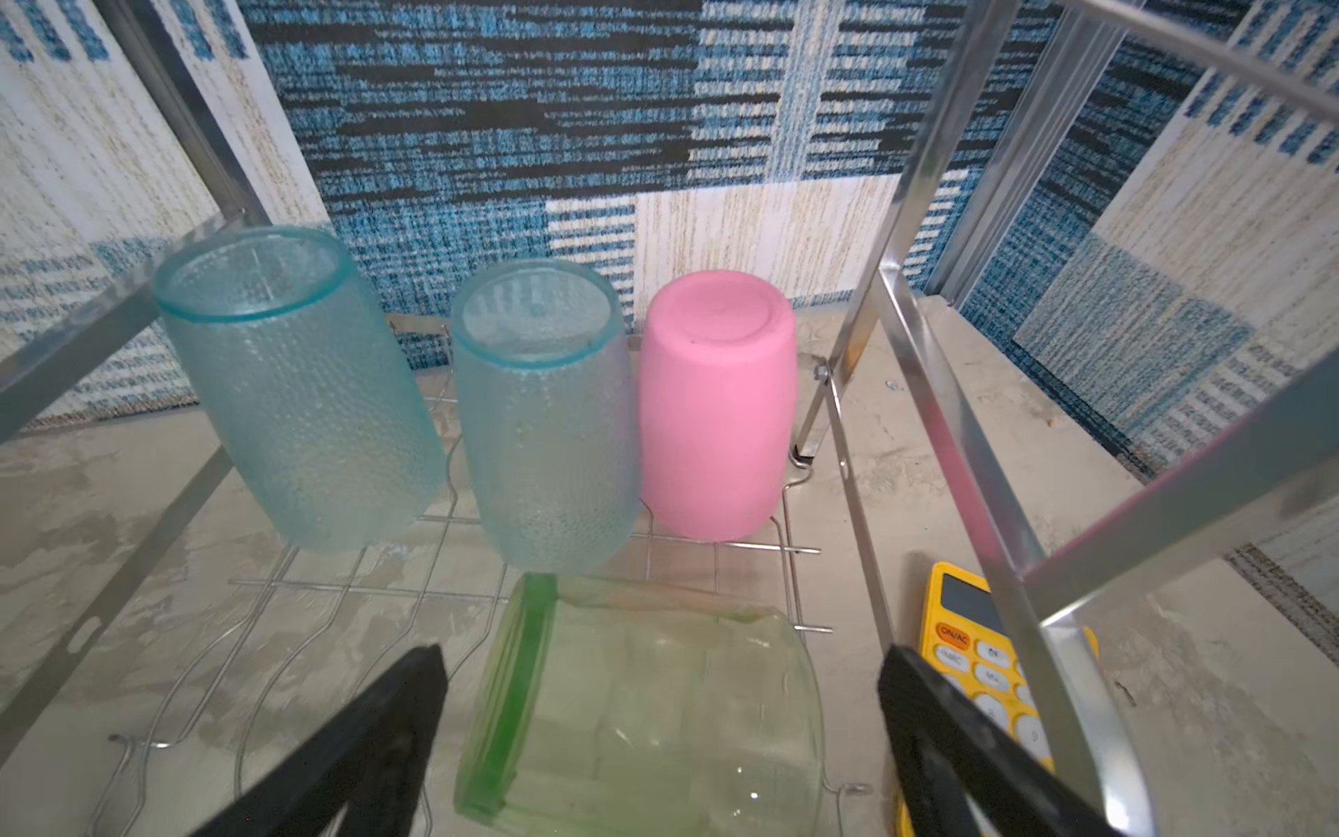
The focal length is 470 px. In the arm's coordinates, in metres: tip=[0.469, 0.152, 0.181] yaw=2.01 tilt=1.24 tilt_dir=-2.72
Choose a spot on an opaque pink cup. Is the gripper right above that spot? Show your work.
Opaque pink cup: pixel (718, 396)
Going straight down, the gripper lands at: (642, 807)
Error right in the image ≈ 0.024 m
Error up in the image ≈ 0.095 m
Image right, in the arm's axes = (cos(yaw), sin(yaw)) = (cos(2.01), sin(2.01)) = (-0.425, 0.905)
Image up, in the arm's axes = (-sin(yaw), cos(yaw)) = (-0.905, -0.425)
Move = error right × image right + error up × image up = 0.024 × (-0.425, 0.905) + 0.095 × (-0.905, -0.425) = (-0.096, -0.019) m
Target = tip + move = (0.469, 0.152) + (-0.096, -0.019) = (0.373, 0.133) m
Length of the move = √((-0.096)² + (-0.019)²) = 0.098 m
Lined up (within 0.02 m)? 0.098 ≥ 0.02, so no
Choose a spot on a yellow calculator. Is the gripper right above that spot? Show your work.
Yellow calculator: pixel (964, 643)
Going straight down, the gripper lands at: (642, 807)
Error right in the image ≈ 0.169 m
Error up in the image ≈ 0.061 m
Image right, in the arm's axes = (cos(yaw), sin(yaw)) = (cos(2.01), sin(2.01)) = (-0.425, 0.905)
Image up, in the arm's axes = (-sin(yaw), cos(yaw)) = (-0.905, -0.425)
Move = error right × image right + error up × image up = 0.169 × (-0.425, 0.905) + 0.061 × (-0.905, -0.425) = (-0.127, 0.127) m
Target = tip + move = (0.469, 0.152) + (-0.127, 0.127) = (0.342, 0.279) m
Length of the move = √((-0.127)² + 0.127²) = 0.180 m
Lined up (within 0.02 m)? 0.180 ≥ 0.02, so no
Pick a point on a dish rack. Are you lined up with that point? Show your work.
Dish rack: pixel (1151, 547)
Going straight down, the gripper lands at: (642, 807)
Error right in the image ≈ 0.101 m
Error up in the image ≈ 0.018 m
Image right, in the arm's axes = (cos(yaw), sin(yaw)) = (cos(2.01), sin(2.01)) = (-0.425, 0.905)
Image up, in the arm's axes = (-sin(yaw), cos(yaw)) = (-0.905, -0.425)
Move = error right × image right + error up × image up = 0.101 × (-0.425, 0.905) + 0.018 × (-0.905, -0.425) = (-0.059, 0.084) m
Target = tip + move = (0.469, 0.152) + (-0.059, 0.084) = (0.410, 0.236) m
Length of the move = √((-0.059)² + 0.084²) = 0.103 m
Lined up (within 0.02 m)? 0.103 ≥ 0.02, so no
